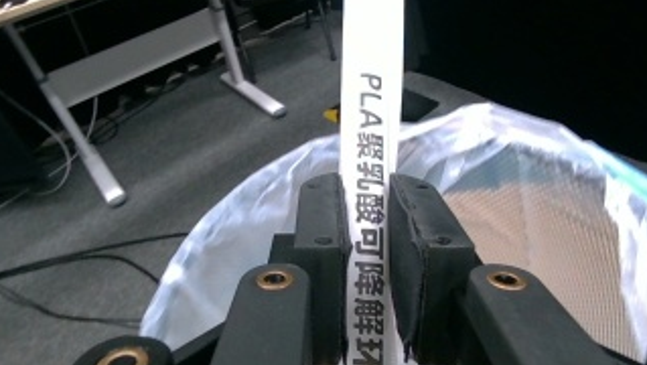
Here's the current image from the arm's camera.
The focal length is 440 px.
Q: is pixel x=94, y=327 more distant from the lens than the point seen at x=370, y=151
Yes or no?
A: yes
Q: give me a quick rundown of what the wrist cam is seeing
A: A black two-jaw gripper is holding a narrow white wrapper with dark printed text, above a bin with a translucent plastic liner. Behind it is a grey carpeted floor with black and light-coloured cables. The metal legs of a desk are visible at the upper left.
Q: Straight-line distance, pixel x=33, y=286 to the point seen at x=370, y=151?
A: 65.4 inches
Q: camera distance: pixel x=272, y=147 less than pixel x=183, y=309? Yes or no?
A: no
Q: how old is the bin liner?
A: Can't tell from a photo.
